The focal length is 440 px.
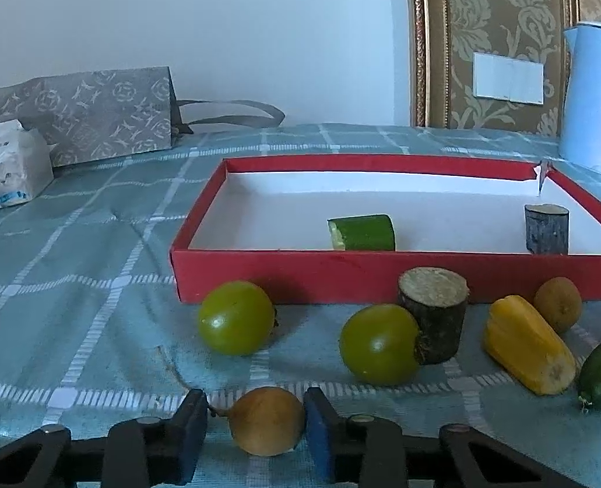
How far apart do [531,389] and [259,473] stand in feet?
0.405

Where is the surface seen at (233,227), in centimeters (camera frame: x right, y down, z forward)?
(-5.0, -1.3, 32.8)

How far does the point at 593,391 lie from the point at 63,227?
1.325 ft

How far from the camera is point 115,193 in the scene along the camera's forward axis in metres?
0.424

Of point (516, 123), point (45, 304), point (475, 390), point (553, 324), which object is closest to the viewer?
point (475, 390)

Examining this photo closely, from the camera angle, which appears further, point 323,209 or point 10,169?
point 10,169

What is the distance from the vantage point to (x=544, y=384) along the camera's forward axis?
0.161 metres

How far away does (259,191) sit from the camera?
396mm

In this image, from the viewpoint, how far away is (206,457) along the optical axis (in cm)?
14.2

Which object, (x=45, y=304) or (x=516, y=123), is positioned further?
(x=516, y=123)

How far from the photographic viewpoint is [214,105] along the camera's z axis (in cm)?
68.4

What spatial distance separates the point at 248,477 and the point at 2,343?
0.552ft

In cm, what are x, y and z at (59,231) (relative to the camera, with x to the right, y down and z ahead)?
(-20.9, -1.6, 34.1)

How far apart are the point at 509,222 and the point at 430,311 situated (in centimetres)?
20.2

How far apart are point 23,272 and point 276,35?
2.249ft

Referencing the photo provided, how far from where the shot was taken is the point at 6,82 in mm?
740

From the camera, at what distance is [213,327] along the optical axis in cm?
18.5

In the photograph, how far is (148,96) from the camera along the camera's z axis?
0.540 m

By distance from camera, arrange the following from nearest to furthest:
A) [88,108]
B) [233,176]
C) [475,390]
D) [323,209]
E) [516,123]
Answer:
1. [475,390]
2. [323,209]
3. [233,176]
4. [88,108]
5. [516,123]

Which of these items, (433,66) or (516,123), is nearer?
(433,66)

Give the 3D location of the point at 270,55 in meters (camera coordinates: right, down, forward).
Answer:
(-0.051, -0.372, 0.802)

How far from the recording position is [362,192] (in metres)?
0.394

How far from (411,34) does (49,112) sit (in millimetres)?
622
